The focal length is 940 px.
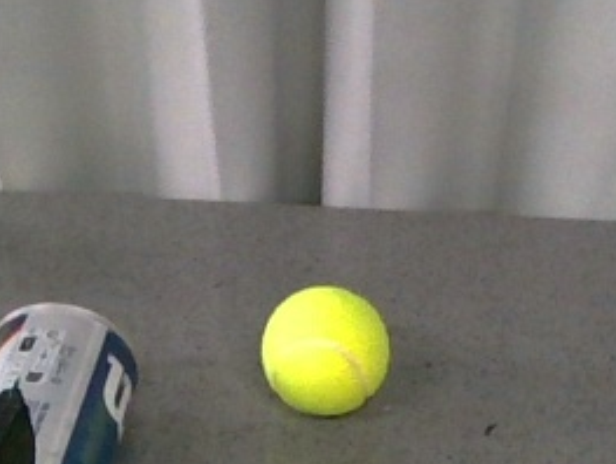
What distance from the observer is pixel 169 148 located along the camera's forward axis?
69.9 cm

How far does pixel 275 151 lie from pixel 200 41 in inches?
4.49

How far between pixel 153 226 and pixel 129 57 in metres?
0.12

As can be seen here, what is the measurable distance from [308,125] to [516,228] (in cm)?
17.2

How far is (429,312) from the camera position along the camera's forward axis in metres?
0.59

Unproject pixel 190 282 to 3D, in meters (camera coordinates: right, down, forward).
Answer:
(-0.076, 0.033, 0.613)

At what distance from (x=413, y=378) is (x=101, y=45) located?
0.33 meters

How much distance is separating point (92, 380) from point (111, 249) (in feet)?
0.73

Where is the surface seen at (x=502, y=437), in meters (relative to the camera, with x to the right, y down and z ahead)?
(0.103, 0.108, 0.493)

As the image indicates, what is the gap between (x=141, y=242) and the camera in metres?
0.66

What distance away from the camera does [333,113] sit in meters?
0.67

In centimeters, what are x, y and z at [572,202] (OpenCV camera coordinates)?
(19.9, -2.2, 69.6)

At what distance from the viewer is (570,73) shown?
64.2 centimetres

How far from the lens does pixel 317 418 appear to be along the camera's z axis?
50.4cm

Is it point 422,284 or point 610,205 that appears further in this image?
point 610,205

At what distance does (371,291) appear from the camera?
1.992 feet

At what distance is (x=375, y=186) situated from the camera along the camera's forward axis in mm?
688

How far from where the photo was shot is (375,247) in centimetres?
65.2

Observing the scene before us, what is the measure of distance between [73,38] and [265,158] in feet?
0.53
